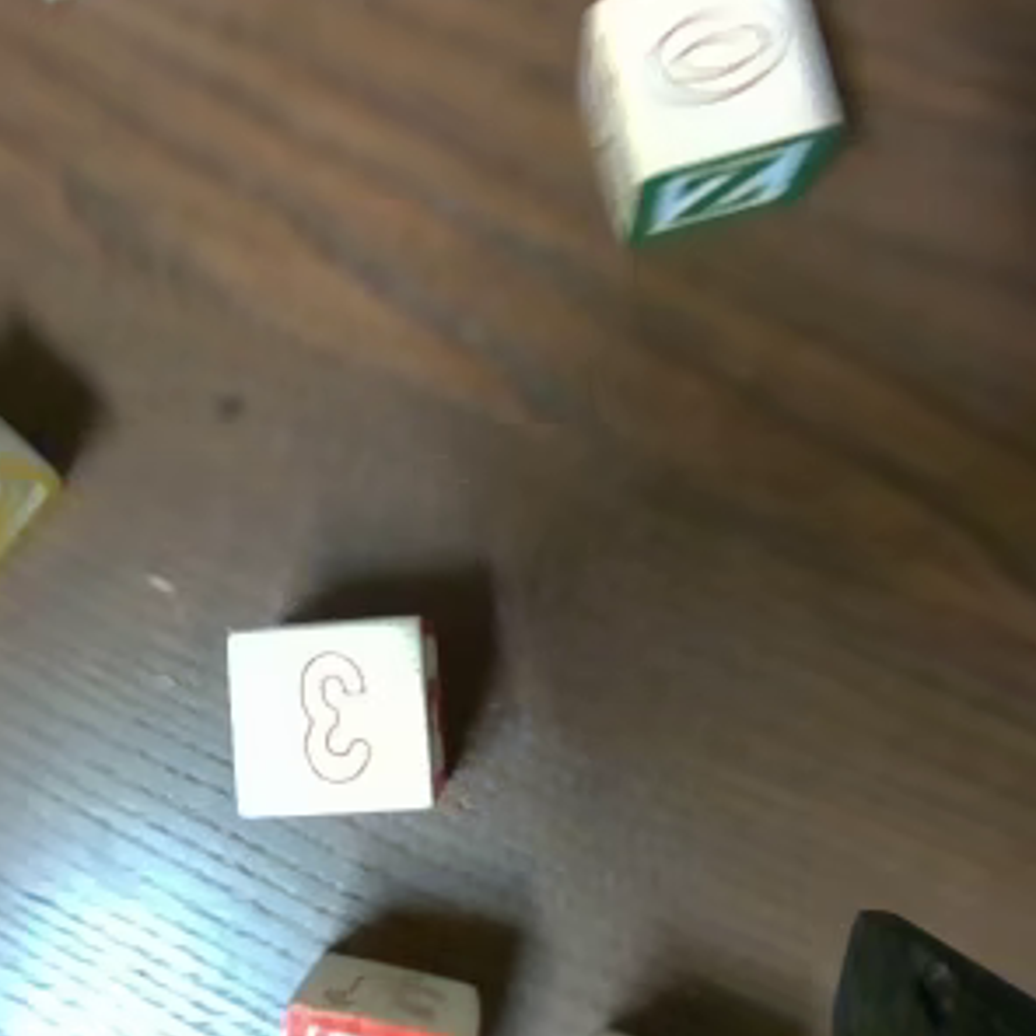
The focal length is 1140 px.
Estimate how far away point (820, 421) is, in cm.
19.4
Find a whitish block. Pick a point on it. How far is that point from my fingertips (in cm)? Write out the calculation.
Where the fingertips would meet: at (351, 1017), depth ~ 9.5 cm
Whitish block: at (337, 740), depth ~ 17.3 cm
Forward = object depth - fingertip depth = 17.3 - 9.5 = 7.8 cm
Right of the fingertips ~ -0.2 cm
Down from the fingertips ~ -1.4 cm
Distance = sqrt(forward**2 + right**2 + down**2) = sqrt(7.8**2 + (-0.2)**2 + (-1.4)**2) = 7.9 cm
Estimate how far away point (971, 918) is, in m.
0.19
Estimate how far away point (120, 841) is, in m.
0.21
